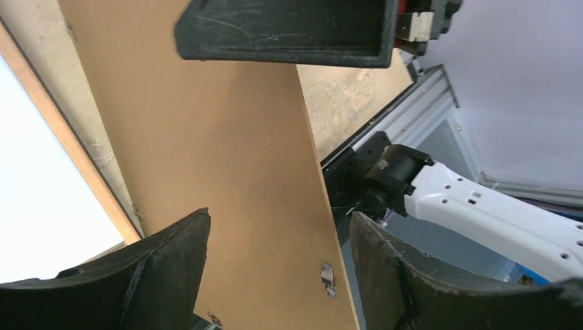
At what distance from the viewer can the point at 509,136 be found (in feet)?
1.838

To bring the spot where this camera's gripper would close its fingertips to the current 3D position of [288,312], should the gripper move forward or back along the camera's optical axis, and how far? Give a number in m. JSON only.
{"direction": "forward", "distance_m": 0.060}

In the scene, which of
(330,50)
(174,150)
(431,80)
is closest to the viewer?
(330,50)

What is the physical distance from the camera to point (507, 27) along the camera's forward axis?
1.468 ft

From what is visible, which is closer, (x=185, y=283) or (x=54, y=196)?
(x=185, y=283)

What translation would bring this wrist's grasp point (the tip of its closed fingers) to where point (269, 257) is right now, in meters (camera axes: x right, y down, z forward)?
(-0.010, 0.037, 0.053)

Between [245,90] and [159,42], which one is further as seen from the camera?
[159,42]

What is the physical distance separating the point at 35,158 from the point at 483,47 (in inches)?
25.91

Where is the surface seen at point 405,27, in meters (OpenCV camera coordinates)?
(0.039, -0.050, 0.104)

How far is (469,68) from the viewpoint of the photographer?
1.773ft

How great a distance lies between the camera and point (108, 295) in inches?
2.56

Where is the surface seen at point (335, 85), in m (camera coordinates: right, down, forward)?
(0.065, -0.134, 0.481)

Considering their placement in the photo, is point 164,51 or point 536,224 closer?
point 164,51

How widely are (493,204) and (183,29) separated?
33.3 centimetres

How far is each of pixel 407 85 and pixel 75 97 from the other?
1.685 feet

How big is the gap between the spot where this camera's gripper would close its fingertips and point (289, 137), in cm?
4.1

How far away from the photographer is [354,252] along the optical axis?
13.7cm

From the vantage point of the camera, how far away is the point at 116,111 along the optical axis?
30.4 cm

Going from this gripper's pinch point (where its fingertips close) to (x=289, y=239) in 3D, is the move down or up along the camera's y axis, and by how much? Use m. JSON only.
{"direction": "down", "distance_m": 0.020}

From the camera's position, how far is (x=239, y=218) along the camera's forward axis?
21.1 cm

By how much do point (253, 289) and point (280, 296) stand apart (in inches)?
1.24

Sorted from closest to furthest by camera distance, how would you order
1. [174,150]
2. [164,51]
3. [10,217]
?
[164,51]
[174,150]
[10,217]

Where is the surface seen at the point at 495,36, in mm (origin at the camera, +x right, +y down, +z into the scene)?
(321, -212, 470)

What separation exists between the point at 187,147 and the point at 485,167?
0.658 meters

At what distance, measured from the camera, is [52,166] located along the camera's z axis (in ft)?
1.069

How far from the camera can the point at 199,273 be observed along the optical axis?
0.425 feet

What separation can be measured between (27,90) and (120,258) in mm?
346
